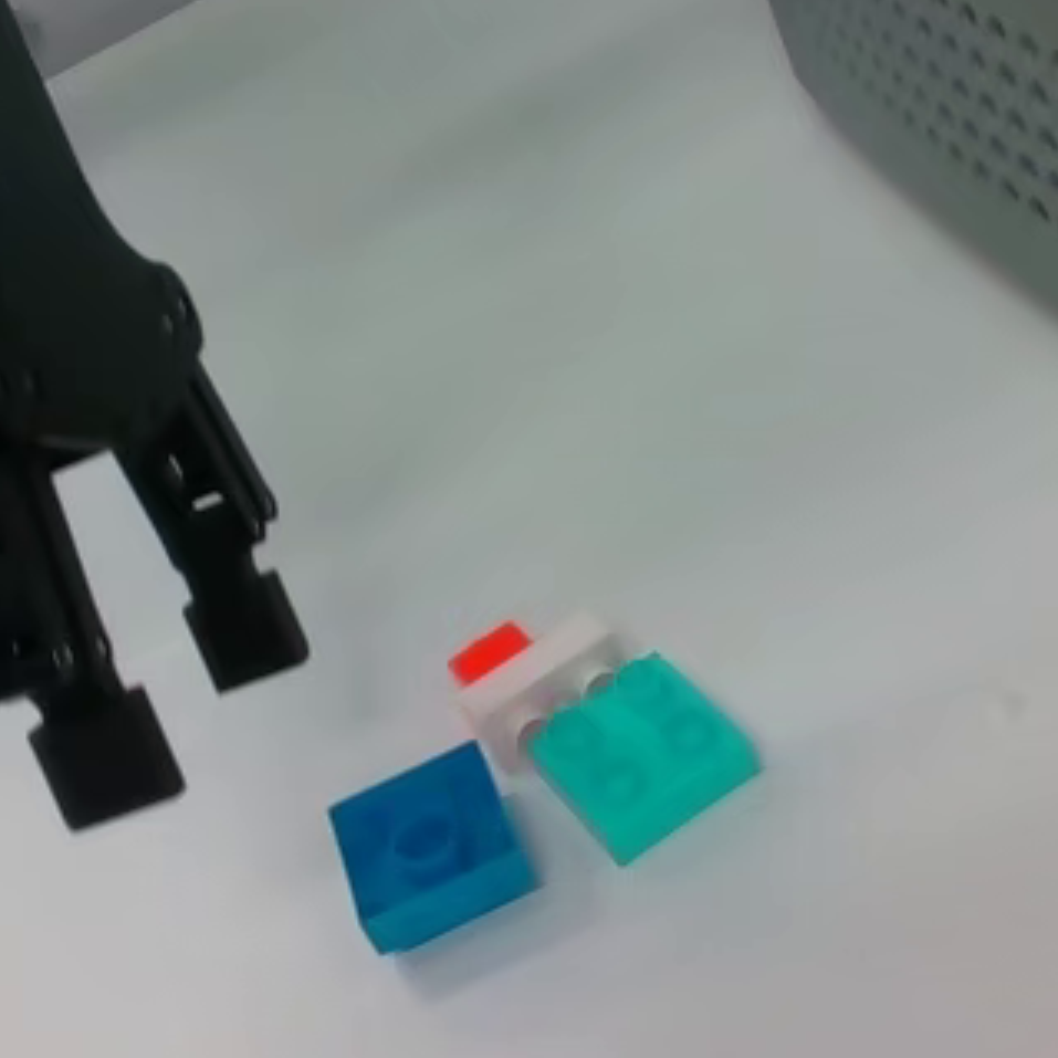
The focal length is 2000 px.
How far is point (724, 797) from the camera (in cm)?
36.1
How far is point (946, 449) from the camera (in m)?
0.409
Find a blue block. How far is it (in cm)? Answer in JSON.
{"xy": [432, 857], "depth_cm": 36.2}
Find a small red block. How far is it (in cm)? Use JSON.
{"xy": [509, 638], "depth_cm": 39.5}
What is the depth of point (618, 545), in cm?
42.6
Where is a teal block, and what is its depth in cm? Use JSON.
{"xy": [641, 754], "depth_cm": 36.3}
